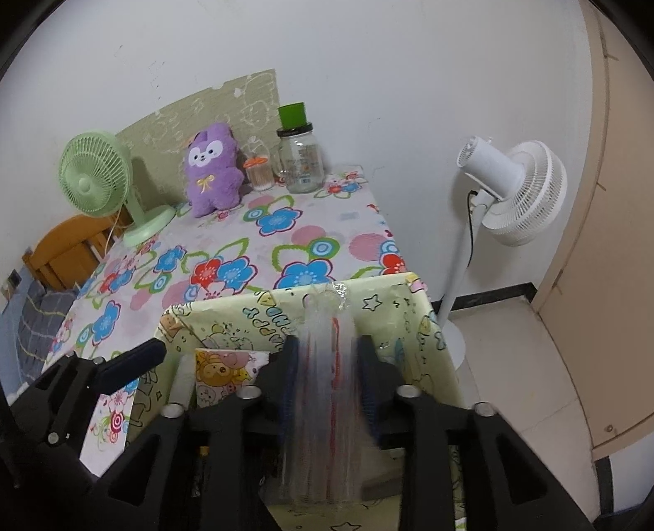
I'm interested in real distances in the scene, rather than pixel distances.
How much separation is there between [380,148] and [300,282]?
0.46 m

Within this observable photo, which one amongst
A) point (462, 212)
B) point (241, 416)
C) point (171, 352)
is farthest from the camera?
point (462, 212)

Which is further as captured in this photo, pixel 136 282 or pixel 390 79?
pixel 390 79

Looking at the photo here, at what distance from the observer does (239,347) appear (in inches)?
7.81

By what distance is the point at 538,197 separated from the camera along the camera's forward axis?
0.37 m

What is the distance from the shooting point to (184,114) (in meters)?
0.49

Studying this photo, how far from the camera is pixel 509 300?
3.488 ft

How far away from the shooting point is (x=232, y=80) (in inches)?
17.87

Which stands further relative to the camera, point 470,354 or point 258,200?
point 470,354

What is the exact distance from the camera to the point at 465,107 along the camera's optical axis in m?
0.50

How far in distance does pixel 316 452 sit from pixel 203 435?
4.6 cm

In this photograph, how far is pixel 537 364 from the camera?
2.558 ft

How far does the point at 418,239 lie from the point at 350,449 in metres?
0.77

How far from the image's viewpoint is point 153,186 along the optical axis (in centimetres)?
59.8

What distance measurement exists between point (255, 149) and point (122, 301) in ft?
1.51

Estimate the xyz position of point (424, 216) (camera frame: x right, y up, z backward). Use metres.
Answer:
(0.293, 0.152, -0.727)

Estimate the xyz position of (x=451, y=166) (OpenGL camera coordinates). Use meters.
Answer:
(0.350, 0.282, -0.622)

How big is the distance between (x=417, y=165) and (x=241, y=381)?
0.66 metres

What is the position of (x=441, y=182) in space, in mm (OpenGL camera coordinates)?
(325, 241, -655)

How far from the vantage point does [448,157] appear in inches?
23.74

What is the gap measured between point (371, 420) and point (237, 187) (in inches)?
21.59

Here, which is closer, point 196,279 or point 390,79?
point 196,279

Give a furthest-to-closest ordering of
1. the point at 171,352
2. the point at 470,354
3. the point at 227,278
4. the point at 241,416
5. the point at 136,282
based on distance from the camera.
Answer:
the point at 470,354, the point at 136,282, the point at 227,278, the point at 171,352, the point at 241,416
